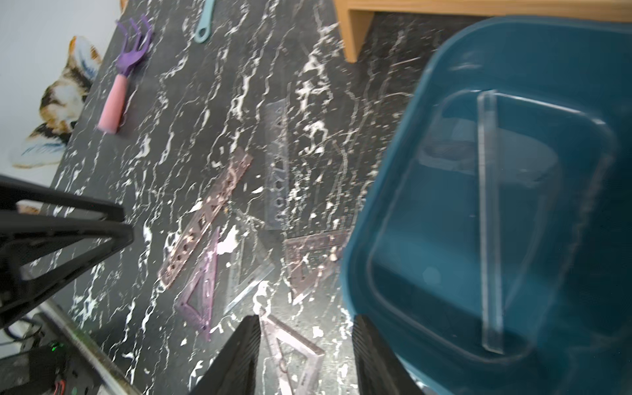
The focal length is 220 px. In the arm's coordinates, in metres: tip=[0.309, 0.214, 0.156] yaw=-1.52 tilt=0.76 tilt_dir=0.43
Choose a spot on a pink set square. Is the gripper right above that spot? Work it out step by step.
Pink set square: pixel (297, 344)
Where the gripper would land: (342, 296)
Error right in the image ≈ -0.063 m
Error up in the image ≈ -0.060 m
Image right, in the arm's axes = (cos(yaw), sin(yaw)) = (cos(-1.52), sin(-1.52)) = (0.051, -0.999)
Image up, in the arm's axes = (-sin(yaw), cos(yaw)) = (0.999, 0.051)
Move = error right × image right + error up × image up = -0.063 × (0.051, -0.999) + (-0.060) × (0.999, 0.051) = (-0.063, 0.060) m
New position = tip + move = (0.309, 0.214) + (-0.063, 0.060) = (0.246, 0.274) m
Length of the move = √((-0.063)² + 0.060²) = 0.087 m
Lined up (within 0.02 m)? 0.087 ≥ 0.02, so no
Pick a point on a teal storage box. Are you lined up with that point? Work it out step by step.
Teal storage box: pixel (376, 239)
Where the gripper would land: (342, 296)
Error right in the image ≈ 0.024 m
Error up in the image ≈ 0.043 m
Image right, in the arm's axes = (cos(yaw), sin(yaw)) = (cos(-1.52), sin(-1.52)) = (0.051, -0.999)
Image up, in the arm's axes = (-sin(yaw), cos(yaw)) = (0.999, 0.051)
Move = error right × image right + error up × image up = 0.024 × (0.051, -0.999) + 0.043 × (0.999, 0.051) = (0.044, -0.022) m
New position = tip + move = (0.309, 0.214) + (0.044, -0.022) = (0.353, 0.192) m
Length of the move = √(0.044² + (-0.022)²) = 0.049 m
Lined up (within 0.02 m)? 0.049 ≥ 0.02, so no
